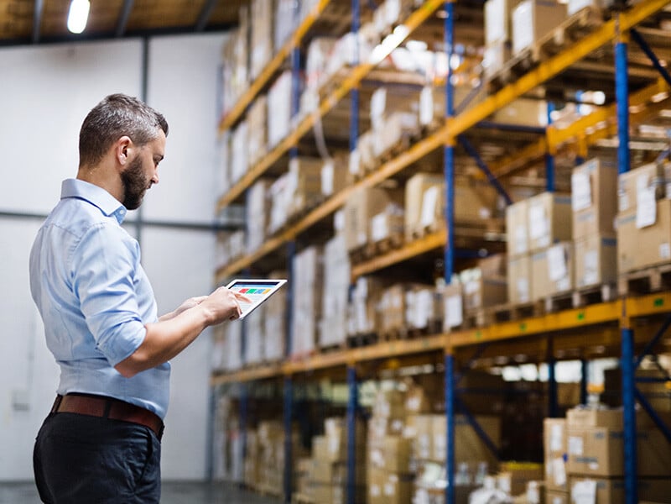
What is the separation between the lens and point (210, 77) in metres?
14.8

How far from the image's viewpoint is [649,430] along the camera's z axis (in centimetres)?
554

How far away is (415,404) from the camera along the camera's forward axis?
852 cm

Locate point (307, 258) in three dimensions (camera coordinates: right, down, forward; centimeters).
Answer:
(-30, 7, 1081)

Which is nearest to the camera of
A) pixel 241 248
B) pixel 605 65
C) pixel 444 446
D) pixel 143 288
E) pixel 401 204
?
pixel 143 288

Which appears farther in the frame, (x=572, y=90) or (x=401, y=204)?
(x=401, y=204)

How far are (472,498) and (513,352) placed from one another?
65.7 inches

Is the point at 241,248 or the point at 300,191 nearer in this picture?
the point at 300,191

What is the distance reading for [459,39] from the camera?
8.88m

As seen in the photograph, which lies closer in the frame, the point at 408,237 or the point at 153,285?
the point at 408,237

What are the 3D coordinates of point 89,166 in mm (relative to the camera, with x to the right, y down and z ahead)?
(-589, -204, 2387)

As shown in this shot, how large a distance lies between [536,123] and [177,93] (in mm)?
6031

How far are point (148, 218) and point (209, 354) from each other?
2450 millimetres

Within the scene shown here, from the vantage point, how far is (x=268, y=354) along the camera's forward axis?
12203mm

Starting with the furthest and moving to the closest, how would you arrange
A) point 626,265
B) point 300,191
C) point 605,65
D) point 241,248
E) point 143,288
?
1. point 241,248
2. point 300,191
3. point 605,65
4. point 626,265
5. point 143,288

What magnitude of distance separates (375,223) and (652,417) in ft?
13.3

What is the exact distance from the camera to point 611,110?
22.4 ft

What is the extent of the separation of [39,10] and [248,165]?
4.59m

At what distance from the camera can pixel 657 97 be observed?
668 centimetres

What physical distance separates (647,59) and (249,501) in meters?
7.00

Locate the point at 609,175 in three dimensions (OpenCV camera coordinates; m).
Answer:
(1.54, -0.43, 5.62)

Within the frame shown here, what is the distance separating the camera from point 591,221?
561cm

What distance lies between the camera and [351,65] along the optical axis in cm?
982
